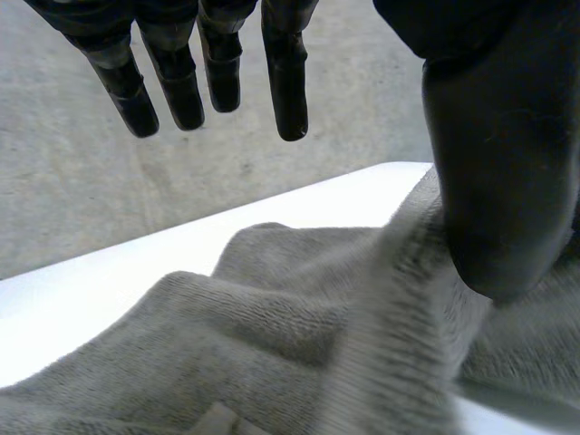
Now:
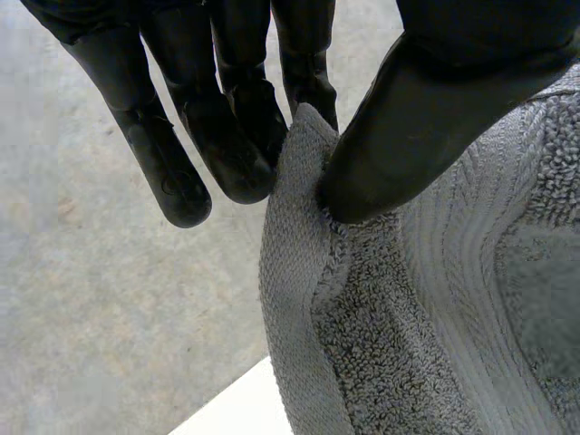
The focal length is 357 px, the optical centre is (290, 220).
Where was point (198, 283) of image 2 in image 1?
[27, 139]
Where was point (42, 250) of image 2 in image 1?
out of view
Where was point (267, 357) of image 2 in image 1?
[95, 252]
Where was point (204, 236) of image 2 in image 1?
[51, 87]
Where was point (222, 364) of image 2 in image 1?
[33, 243]
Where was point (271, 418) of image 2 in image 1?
[56, 299]
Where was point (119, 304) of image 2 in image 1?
out of view
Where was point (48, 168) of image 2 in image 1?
out of view
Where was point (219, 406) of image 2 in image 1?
[10, 285]
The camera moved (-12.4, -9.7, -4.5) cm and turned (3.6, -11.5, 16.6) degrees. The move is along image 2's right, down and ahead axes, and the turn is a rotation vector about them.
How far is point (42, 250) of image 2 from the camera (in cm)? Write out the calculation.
Same point in image 1: out of view, so can't triangulate
Depth by eye: about 53.2 cm
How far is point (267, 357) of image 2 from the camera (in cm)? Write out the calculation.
Same point in image 1: (95, 252)
Lens distortion: small
With the camera's turn undone = (95, 252) rotated by (-3.6, 11.5, -16.6) degrees = (196, 312)
Parallax in x = 196 - 267 = -71 px
Pixels from centre = 196 - 290 = -94 px
Depth = (focal length * move right - pixels from centre * move ahead) / parallax = (357 * (-12.4) - (-94) * (-4.5)) / (-71) = (-4426.8 - 423) / (-71) = -4849.8 / (-71) = 68.3 cm
